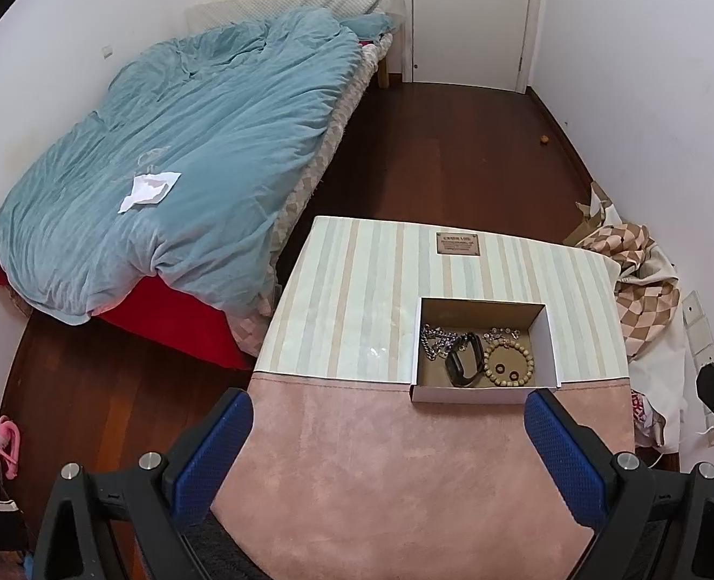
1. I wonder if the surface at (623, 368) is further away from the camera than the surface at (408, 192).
No
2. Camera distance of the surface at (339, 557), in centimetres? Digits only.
30.3
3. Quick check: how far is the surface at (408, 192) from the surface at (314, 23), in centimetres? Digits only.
96.8
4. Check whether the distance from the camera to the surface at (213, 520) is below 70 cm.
Yes
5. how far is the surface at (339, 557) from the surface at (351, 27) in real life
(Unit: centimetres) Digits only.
204.1
